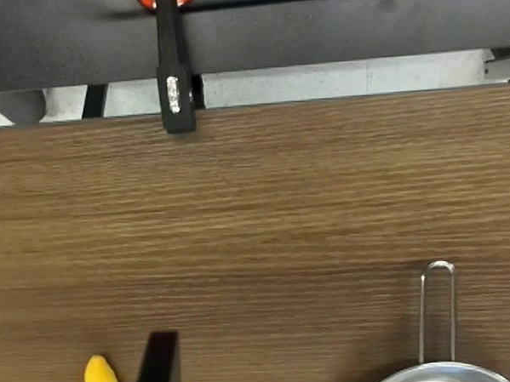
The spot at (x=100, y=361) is 16 mm above the tabletop.
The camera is 395 mm above the tabletop.
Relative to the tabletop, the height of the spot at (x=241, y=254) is 0 mm.
